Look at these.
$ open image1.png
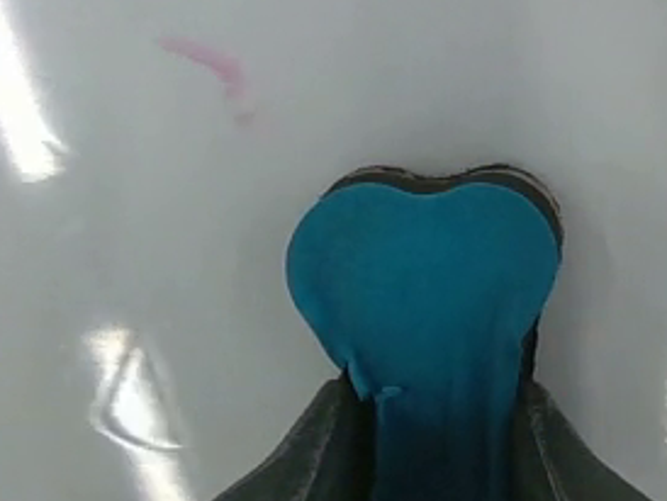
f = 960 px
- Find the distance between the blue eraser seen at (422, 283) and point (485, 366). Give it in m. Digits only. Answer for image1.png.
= 0.014
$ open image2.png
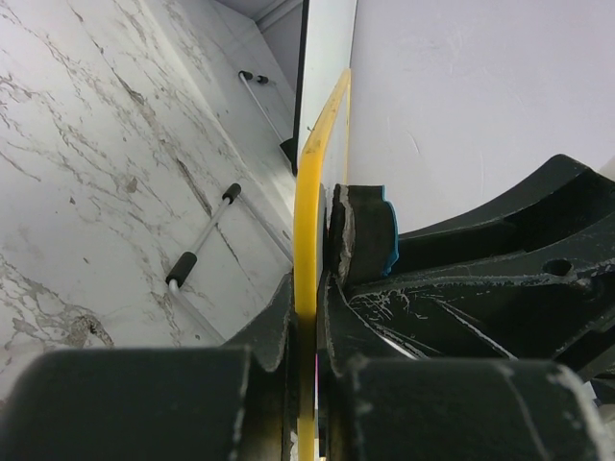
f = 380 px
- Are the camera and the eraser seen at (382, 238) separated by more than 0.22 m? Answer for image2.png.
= No
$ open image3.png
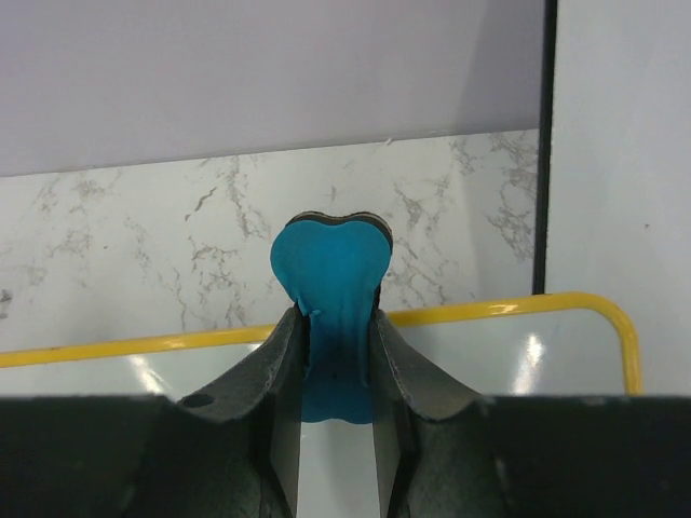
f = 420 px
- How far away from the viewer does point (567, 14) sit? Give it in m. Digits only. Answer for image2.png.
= 0.653
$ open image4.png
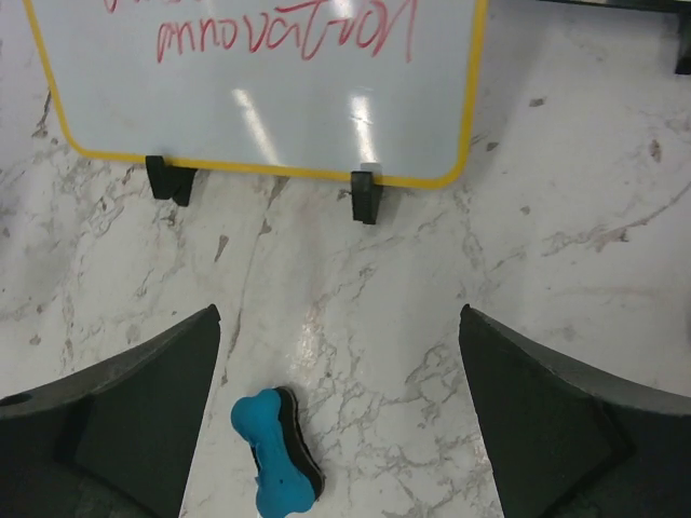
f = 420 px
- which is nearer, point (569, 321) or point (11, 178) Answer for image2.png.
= point (569, 321)
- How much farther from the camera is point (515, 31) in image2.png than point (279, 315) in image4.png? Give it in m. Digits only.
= 0.393
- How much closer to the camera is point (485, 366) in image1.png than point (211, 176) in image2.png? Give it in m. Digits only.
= 0.204
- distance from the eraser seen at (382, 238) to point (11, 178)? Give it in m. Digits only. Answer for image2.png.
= 0.168
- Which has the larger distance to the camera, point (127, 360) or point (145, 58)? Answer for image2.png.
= point (145, 58)
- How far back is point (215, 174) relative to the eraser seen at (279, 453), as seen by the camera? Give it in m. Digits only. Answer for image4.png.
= 0.073
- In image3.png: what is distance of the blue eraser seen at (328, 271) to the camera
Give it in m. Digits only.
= 0.125
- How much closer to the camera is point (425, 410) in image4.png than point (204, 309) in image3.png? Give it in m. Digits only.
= 0.088
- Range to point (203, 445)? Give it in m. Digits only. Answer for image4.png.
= 0.285
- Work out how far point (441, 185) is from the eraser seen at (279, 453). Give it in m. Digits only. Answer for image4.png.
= 0.185
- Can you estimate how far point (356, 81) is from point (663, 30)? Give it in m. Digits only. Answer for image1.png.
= 0.050
